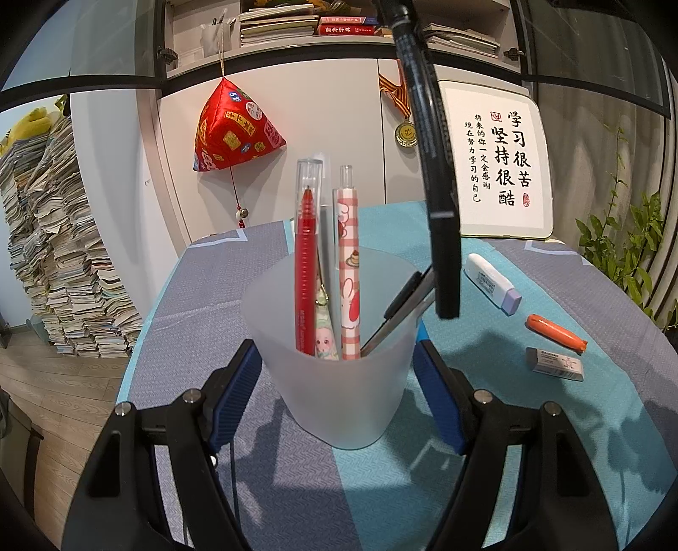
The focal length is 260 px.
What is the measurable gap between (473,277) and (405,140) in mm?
446

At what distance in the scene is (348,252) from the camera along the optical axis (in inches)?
4.17

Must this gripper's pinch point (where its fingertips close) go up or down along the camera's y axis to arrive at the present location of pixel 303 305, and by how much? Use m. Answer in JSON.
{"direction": "up", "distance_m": 0.023}

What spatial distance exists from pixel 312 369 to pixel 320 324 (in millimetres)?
30

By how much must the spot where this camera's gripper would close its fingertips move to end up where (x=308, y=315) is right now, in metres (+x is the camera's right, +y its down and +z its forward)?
(-0.014, -0.018, -0.021)

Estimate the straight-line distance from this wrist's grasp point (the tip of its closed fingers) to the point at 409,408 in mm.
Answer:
68

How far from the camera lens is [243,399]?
3.48 inches

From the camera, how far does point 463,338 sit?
189 mm

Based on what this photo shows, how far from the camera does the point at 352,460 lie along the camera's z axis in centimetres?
12.2

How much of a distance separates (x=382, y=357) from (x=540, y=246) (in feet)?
1.147

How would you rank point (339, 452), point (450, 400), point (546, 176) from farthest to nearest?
1. point (546, 176)
2. point (339, 452)
3. point (450, 400)

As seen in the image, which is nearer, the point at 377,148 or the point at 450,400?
the point at 450,400

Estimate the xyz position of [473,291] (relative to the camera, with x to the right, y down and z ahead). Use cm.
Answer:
(13.2, 1.5, 23.4)

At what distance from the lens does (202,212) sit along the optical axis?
564 millimetres

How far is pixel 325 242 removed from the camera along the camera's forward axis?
0.369 ft

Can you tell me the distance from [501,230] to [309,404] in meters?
0.340

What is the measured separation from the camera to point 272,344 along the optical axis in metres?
0.090

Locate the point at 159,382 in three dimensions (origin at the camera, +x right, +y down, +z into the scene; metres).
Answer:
(-0.150, 0.087, 0.163)

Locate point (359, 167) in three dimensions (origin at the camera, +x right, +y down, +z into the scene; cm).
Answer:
(4.5, -26.0, 58.1)

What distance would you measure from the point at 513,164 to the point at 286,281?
14.33 inches

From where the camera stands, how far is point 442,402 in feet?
0.257

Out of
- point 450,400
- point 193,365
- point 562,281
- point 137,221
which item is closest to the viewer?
point 450,400

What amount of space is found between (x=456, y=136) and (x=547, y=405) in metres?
0.348

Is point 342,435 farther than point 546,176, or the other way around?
point 546,176

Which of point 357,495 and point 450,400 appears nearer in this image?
point 450,400

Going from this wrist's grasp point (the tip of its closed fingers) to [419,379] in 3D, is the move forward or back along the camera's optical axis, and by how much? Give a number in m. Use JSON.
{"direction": "back", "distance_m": 0.026}

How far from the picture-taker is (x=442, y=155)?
0.057m
